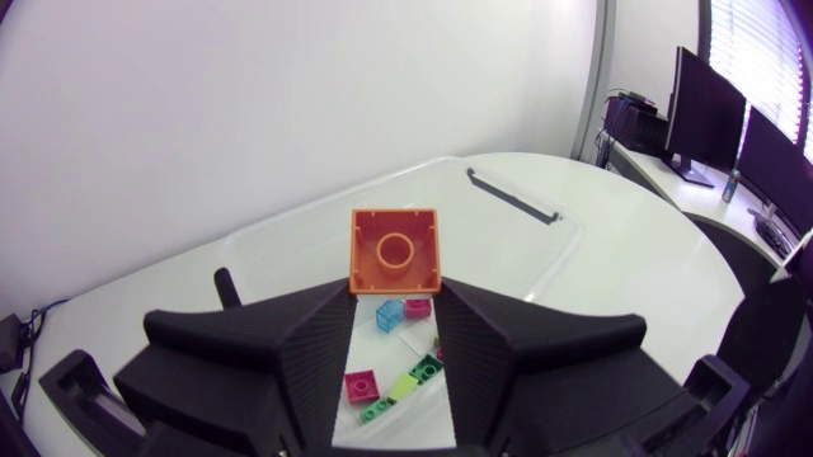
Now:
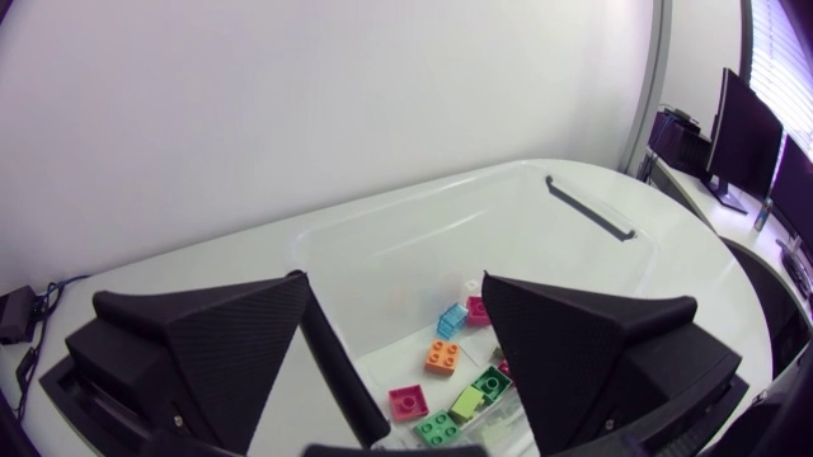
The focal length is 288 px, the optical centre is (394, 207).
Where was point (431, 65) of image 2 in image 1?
[365, 73]
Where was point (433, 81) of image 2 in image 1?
[369, 88]
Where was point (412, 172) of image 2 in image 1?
[356, 176]
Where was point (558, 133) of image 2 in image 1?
[505, 127]
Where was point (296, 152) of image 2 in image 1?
[243, 167]
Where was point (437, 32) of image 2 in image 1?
[369, 41]
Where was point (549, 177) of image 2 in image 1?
[470, 169]
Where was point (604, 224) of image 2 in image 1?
[527, 209]
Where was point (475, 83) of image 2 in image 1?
[412, 86]
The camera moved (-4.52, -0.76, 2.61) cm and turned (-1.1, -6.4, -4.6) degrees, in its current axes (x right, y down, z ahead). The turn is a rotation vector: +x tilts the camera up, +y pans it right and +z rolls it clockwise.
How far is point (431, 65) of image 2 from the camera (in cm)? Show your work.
Match in image 1: (365, 73)
Lens distortion: too large to triangulate
Depth by eye ~ 47.6 cm
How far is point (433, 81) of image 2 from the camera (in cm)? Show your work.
Match in image 1: (369, 88)
Lens distortion: too large to triangulate
Depth by eye ~ 49.9 cm
